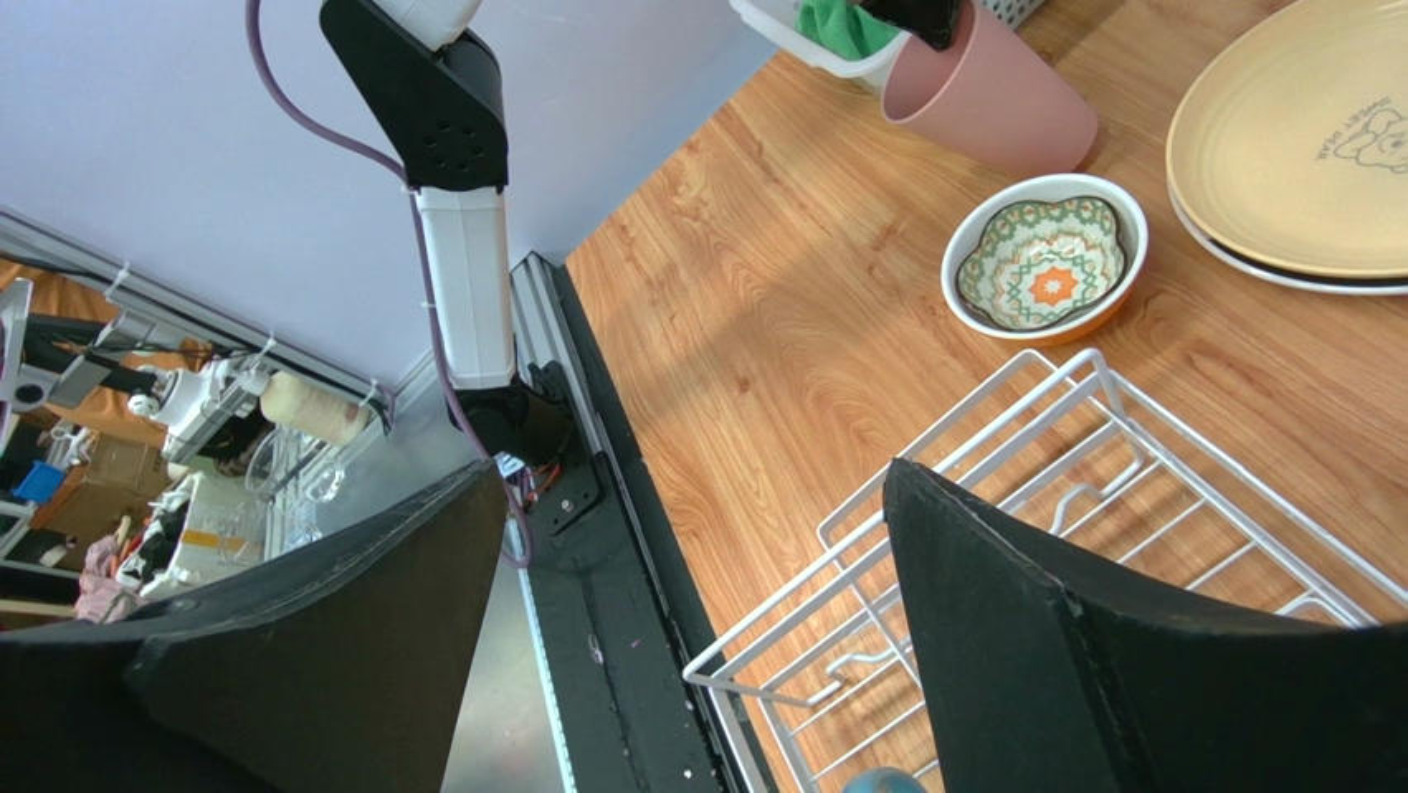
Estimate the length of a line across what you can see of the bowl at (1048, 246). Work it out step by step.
True span: about 11.0 cm
Edge pixels: (950, 239), (1135, 274)
Span in the image = sqrt((1135 - 950)^2 + (274 - 239)^2) = 188 px
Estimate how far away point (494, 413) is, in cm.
61.3
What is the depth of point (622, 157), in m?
0.865
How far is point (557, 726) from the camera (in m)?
0.572
